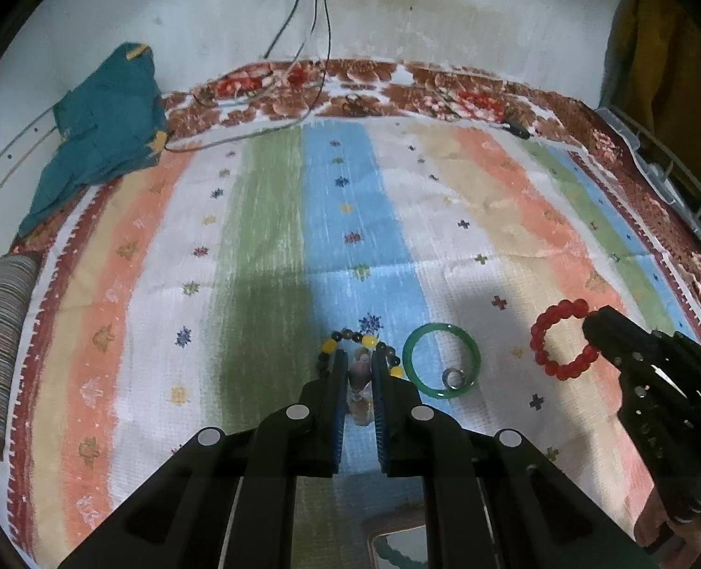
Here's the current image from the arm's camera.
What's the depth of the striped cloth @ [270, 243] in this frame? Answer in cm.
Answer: 32.7 cm
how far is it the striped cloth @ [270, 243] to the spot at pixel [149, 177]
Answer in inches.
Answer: 13.8 in
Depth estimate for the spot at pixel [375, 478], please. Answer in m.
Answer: 0.186 m
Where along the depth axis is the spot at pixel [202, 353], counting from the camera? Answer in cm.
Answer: 24.0 cm
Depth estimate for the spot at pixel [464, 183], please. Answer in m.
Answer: 0.415 m
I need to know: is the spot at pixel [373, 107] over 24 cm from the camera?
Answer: yes
